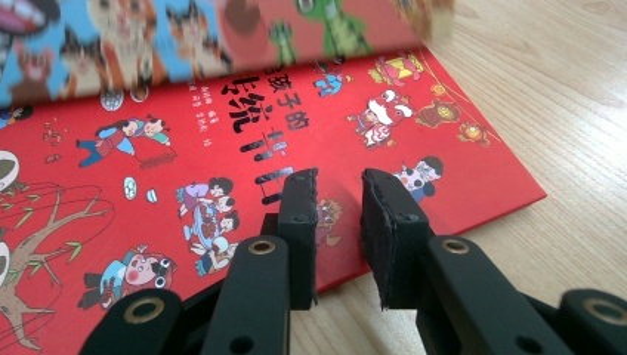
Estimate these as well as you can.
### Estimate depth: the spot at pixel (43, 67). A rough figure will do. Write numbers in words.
Fourteen centimetres.

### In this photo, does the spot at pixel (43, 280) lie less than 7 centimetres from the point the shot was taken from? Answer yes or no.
No.

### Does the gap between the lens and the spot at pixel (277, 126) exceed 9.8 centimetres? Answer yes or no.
Yes.

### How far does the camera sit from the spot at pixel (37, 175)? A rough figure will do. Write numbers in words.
Twelve centimetres.

